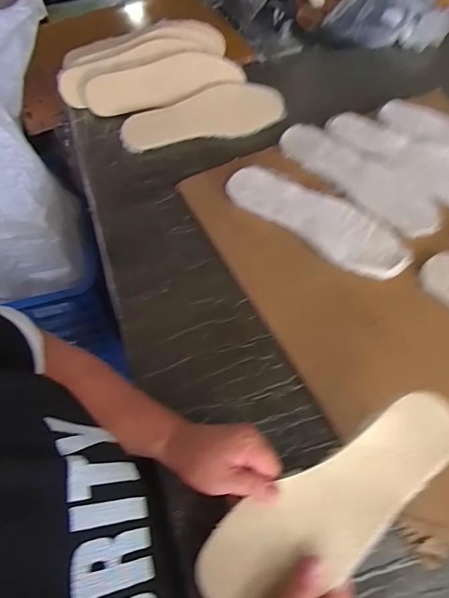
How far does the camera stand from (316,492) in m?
0.39

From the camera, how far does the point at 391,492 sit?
0.38 meters

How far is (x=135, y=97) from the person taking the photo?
0.74 meters

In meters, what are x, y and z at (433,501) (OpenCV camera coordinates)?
(0.223, 0.217, 0.453)

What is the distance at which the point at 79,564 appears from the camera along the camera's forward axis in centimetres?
27.2

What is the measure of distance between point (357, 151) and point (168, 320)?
0.43m

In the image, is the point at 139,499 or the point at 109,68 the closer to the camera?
the point at 139,499

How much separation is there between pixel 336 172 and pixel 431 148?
6.53 inches

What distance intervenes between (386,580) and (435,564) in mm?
54

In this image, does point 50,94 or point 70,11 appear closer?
point 50,94

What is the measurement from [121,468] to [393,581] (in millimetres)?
306

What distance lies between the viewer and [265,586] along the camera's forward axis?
0.37 metres

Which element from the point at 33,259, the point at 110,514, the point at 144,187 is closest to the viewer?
the point at 110,514

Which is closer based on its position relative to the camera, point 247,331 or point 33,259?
point 247,331

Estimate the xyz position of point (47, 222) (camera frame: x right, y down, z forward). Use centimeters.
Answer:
(-31.5, -13.6, 75.4)

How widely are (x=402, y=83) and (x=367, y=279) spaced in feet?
1.63

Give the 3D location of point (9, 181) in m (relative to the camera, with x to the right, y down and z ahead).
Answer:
(-0.358, -0.196, 0.705)

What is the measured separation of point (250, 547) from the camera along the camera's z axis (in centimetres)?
38.2

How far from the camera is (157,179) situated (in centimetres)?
69.3

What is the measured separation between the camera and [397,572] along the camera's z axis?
42.8 cm

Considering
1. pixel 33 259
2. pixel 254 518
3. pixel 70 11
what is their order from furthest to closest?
pixel 70 11, pixel 33 259, pixel 254 518

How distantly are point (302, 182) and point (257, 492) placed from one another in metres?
0.48

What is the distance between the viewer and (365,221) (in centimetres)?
62.3
